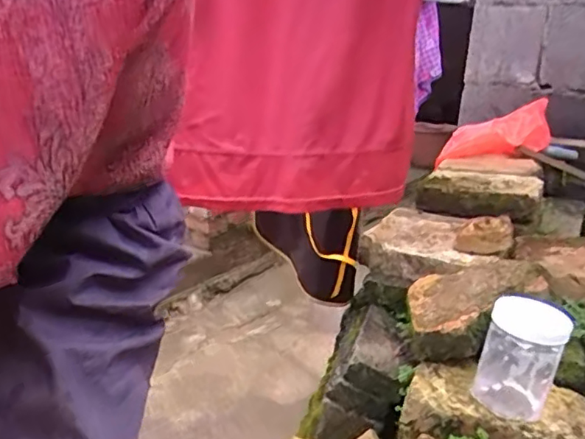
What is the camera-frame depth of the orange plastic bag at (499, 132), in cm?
144.7
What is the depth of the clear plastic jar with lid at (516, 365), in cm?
69.9
